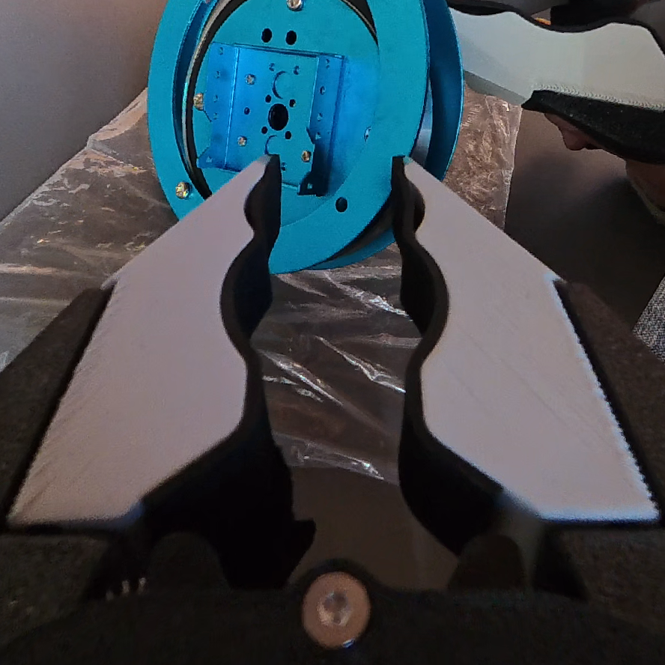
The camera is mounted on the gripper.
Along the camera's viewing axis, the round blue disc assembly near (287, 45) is 6.4 inches out.
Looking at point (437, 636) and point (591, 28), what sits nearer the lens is point (437, 636).
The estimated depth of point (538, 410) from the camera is 3.0 inches.
